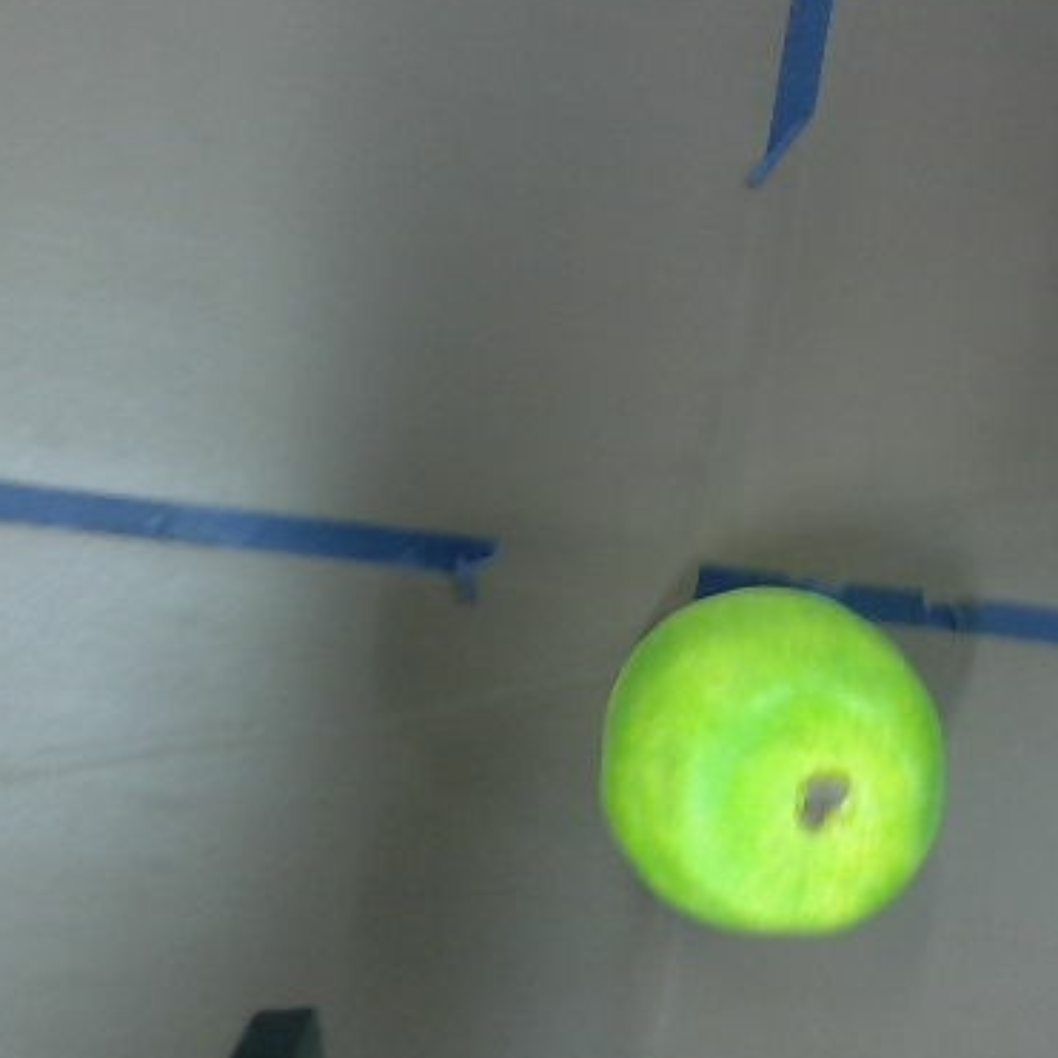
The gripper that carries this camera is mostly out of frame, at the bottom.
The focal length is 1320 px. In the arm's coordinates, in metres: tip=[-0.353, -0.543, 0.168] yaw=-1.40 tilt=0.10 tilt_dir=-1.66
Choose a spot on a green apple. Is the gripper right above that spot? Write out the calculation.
Green apple: pixel (768, 740)
Spot straight below the gripper: (615, 731)
Gap right in the picture ≈ 0.031 m
Gap up in the picture ≈ 0.003 m
Picture right, in the arm's axes = (cos(yaw), sin(yaw)) = (cos(-1.40), sin(-1.40)) = (0.170, -0.985)
Picture up, in the arm's axes = (-sin(yaw), cos(yaw)) = (0.985, 0.170)
Move = gap right · picture right + gap up · picture up = 0.031 · (0.170, -0.985) + 0.003 · (0.985, 0.170) = (0.008, -0.030) m
Goal = tip + move = (-0.353, -0.543) + (0.008, -0.030) = (-0.345, -0.573) m
Length of the move = √(0.008² + (-0.030)²) = 0.031 m
Lined up (within 0.02 m)? 0.031 ≥ 0.02, so no
